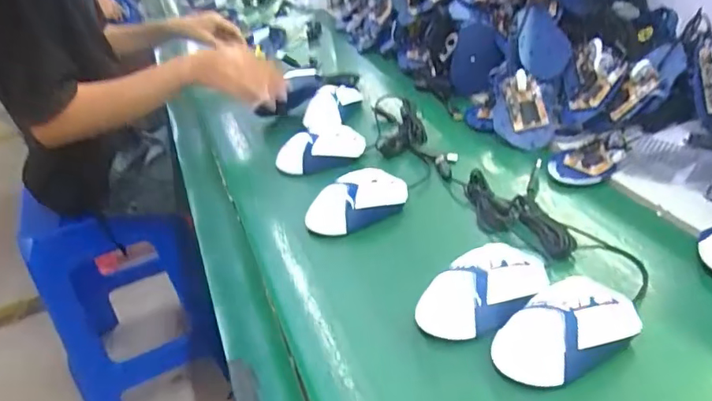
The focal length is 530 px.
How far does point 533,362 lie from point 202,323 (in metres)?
1.114

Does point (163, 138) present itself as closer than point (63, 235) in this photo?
Yes

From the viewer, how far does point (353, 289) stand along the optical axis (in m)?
0.554

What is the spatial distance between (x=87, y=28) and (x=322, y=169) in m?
0.777

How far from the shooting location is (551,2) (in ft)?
2.732

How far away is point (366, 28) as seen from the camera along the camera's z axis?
131.0cm

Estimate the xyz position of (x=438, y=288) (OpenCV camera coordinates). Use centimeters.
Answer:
(7.3, 7.8, 46.9)

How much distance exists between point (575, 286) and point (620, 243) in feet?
0.402

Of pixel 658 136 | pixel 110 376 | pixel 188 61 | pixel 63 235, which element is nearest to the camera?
pixel 658 136

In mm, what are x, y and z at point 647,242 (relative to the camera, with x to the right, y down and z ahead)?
(291, 42, 530)

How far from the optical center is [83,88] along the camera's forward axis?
2.989 ft

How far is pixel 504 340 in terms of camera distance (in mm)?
426

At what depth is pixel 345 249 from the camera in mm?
604

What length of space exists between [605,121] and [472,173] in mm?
218

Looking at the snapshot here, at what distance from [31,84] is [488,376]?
894mm

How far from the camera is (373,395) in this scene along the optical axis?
17.31 inches

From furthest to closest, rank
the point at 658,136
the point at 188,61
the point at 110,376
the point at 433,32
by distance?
1. the point at 110,376
2. the point at 433,32
3. the point at 188,61
4. the point at 658,136

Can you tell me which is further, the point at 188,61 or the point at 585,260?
the point at 188,61

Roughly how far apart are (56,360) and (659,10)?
2.005 meters

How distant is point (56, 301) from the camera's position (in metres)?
1.350

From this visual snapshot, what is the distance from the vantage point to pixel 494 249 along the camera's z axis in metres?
0.499

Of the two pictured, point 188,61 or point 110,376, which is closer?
point 188,61

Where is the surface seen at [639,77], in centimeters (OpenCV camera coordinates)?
(39.0, -16.8, 73.0)
